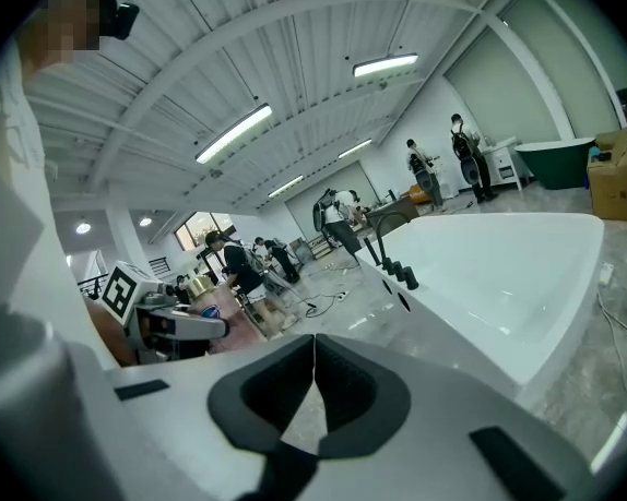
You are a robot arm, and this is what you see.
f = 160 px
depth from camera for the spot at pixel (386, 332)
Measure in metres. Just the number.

1.14

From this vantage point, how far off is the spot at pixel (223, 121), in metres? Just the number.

1.79

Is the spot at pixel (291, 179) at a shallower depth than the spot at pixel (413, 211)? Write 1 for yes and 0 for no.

0

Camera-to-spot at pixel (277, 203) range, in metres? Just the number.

4.95

